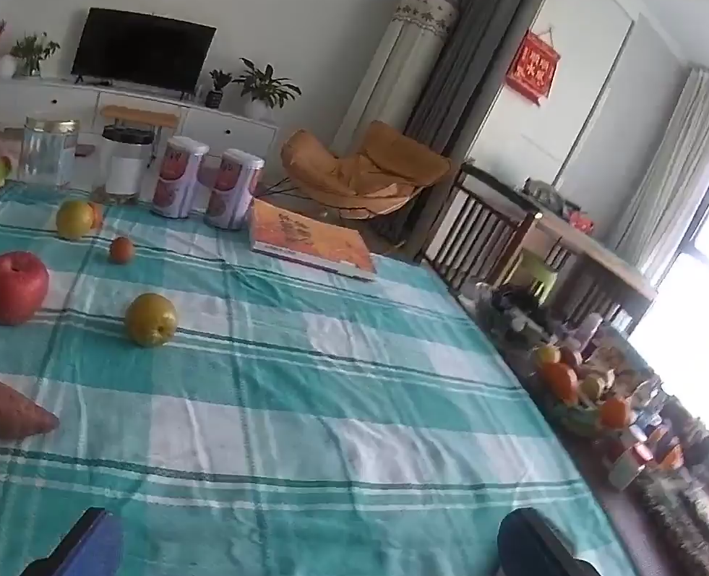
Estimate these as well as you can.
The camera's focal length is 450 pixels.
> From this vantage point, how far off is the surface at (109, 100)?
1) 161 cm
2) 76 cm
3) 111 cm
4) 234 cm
4)
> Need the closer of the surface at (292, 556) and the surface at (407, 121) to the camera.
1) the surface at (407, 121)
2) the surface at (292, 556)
2)
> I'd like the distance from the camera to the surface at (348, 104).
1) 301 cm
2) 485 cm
1)
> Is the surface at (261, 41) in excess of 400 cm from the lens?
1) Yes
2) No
2)
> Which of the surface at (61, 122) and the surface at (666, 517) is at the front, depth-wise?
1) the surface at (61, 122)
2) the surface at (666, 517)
1)
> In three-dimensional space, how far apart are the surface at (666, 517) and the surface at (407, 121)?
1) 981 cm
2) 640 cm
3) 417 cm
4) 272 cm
4)
